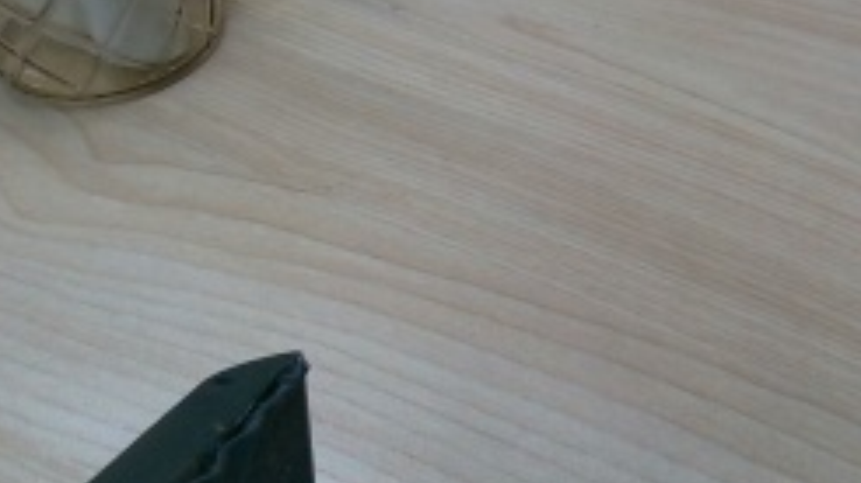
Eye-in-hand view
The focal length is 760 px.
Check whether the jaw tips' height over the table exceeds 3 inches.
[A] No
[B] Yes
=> [A]
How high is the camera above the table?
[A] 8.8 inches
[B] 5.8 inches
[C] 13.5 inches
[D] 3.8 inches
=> [B]
